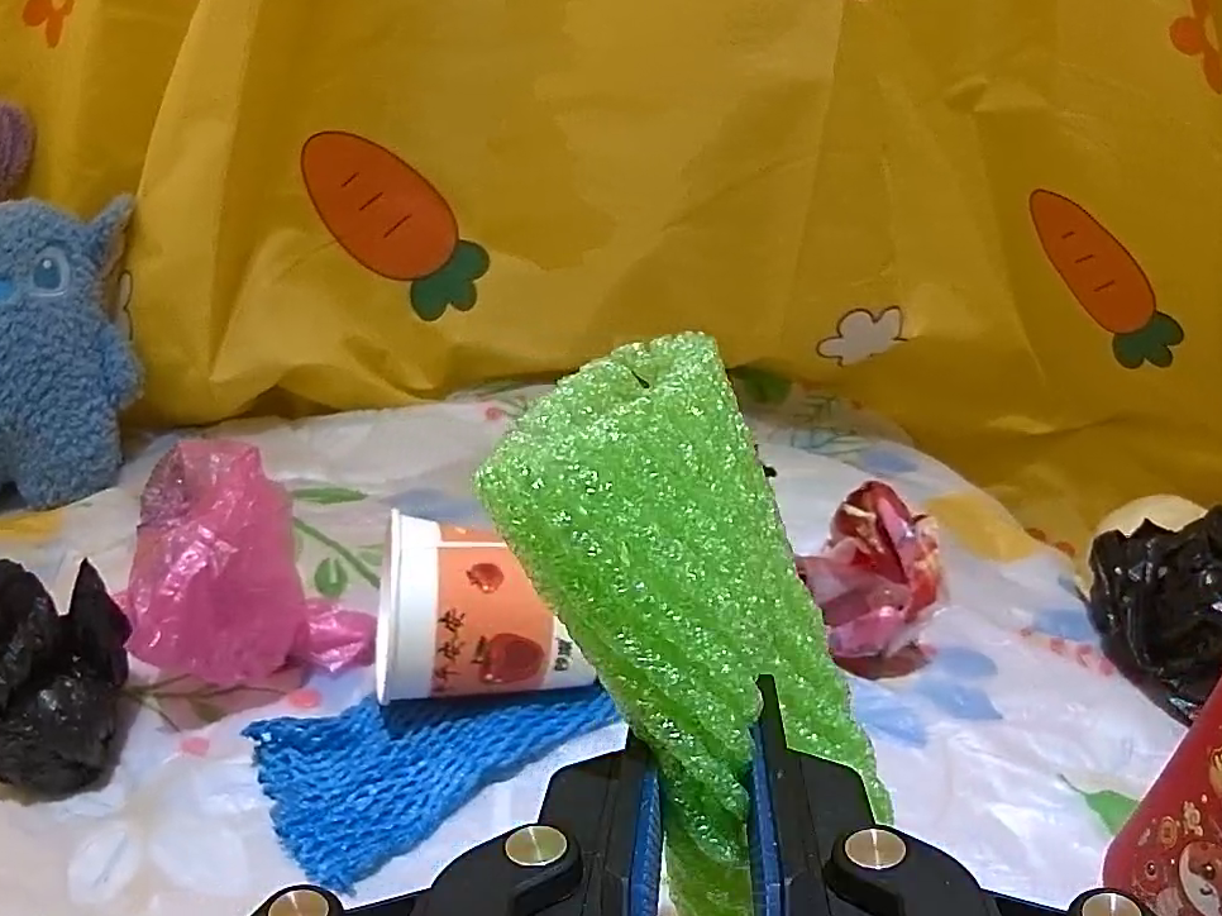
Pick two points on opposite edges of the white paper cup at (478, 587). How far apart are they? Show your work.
Real size ~ 5.8 cm
Edges: (474, 530), (487, 693)
Apparent size = sqrt((487 - 474)**2 + (693 - 530)**2) = 164 px
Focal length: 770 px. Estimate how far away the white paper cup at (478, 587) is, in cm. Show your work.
Depth = focal length * real size / apparent size = 770 * 5.8 / 164 = 27.2 cm
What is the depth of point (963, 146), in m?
0.538
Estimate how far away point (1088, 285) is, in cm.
55.6
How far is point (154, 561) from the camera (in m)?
0.225
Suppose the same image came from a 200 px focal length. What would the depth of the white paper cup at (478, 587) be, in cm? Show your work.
Depth = focal length * real size / apparent size = 200 * 5.8 / 164 = 7.1 cm
